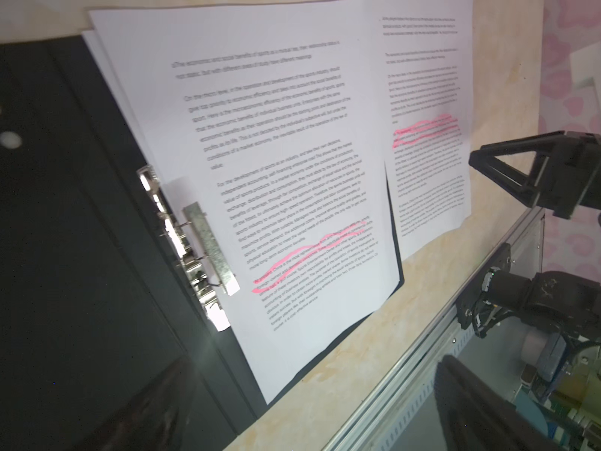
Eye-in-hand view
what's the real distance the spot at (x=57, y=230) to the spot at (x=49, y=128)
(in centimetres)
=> 5.4 cm
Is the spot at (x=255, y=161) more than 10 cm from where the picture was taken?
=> yes
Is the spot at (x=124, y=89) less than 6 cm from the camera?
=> no
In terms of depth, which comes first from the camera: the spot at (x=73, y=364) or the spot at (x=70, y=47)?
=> the spot at (x=70, y=47)
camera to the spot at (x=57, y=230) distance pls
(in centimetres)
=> 15.6 cm
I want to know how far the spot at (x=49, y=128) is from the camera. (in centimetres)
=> 14.7 cm
